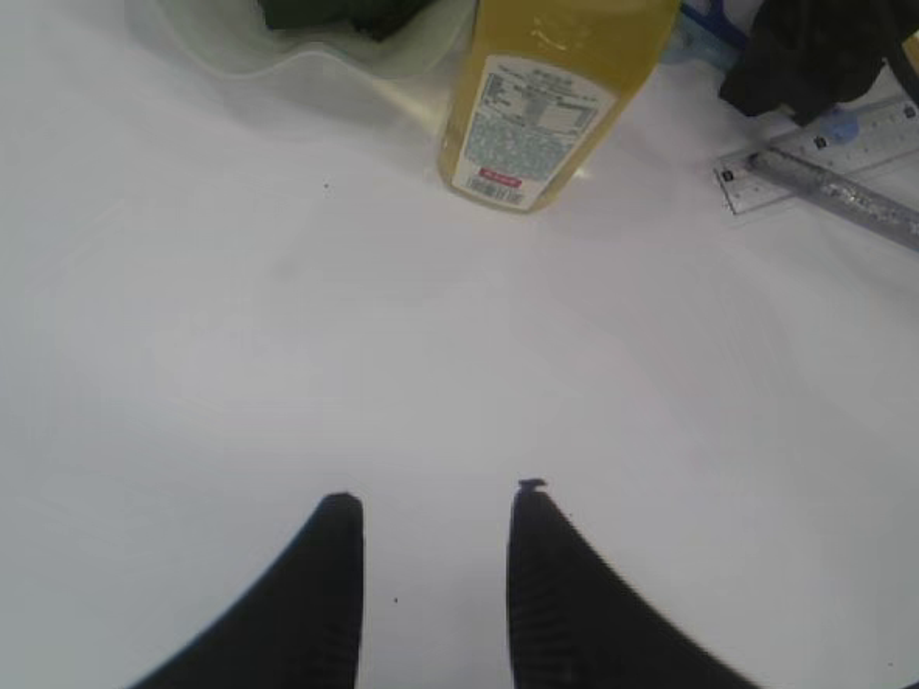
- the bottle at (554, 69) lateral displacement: Right 37mm
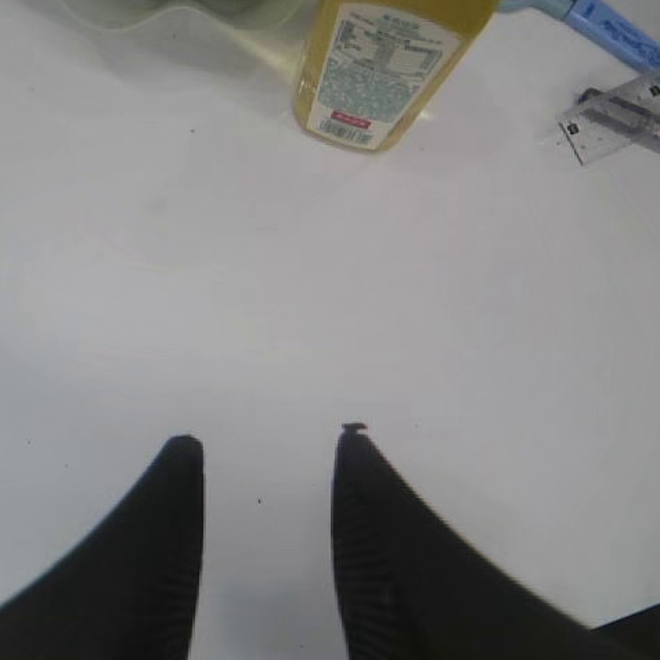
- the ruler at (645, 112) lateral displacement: Right 194mm
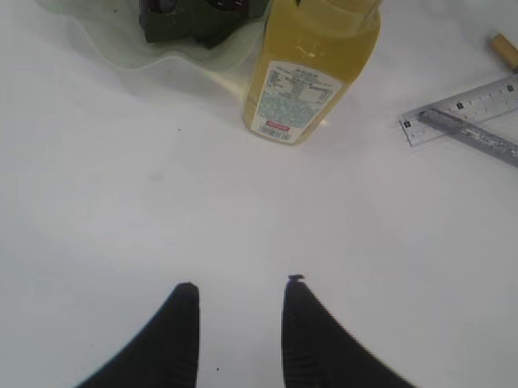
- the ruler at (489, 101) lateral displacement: Right 217mm
